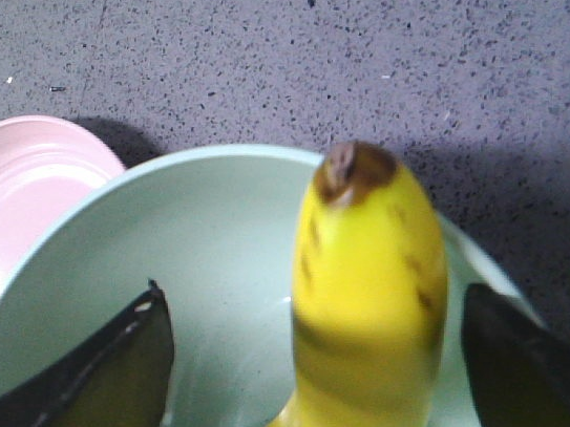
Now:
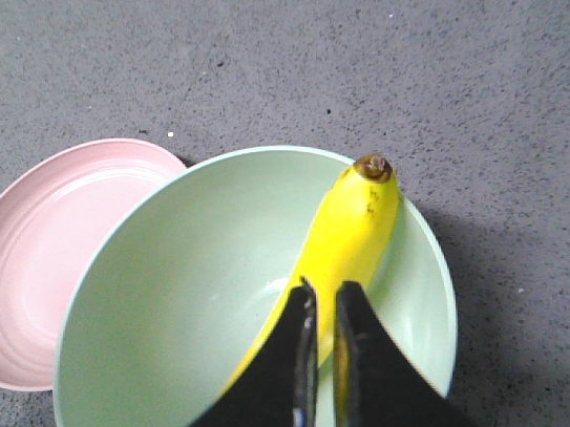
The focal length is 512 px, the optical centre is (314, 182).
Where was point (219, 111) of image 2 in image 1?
[152, 36]
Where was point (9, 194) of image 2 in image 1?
out of view
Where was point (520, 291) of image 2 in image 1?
out of view
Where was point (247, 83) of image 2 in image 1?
out of view
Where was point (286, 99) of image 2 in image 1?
out of view
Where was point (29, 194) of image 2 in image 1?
out of view
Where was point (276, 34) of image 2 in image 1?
out of view
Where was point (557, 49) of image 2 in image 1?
out of view
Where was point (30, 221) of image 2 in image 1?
out of view
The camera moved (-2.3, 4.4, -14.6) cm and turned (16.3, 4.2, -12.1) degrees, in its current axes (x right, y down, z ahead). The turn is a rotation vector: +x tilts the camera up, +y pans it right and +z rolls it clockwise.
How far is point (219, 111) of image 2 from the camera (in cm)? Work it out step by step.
In image 1: (152, 36)
Lens distortion: small
With the camera's turn undone = (152, 36) rotated by (-16.3, -4.2, 12.1) degrees = (137, 149)
Parallax in x = 137 − 219 = -82 px
Pixels from centre = 137 − 314 = -177 px
Depth = (focal length × move right − pixels from centre × move ahead) / parallax = (512 × (-2.3) − (-177) × (-14.6)) / (-82) = (-1177.6 − 2584.2) / (-82) = -3761.8 / (-82) = 45.9 cm
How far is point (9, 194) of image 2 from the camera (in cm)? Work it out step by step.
In image 1: out of view, so can't triangulate
Depth by eye ≈ 42.9 cm
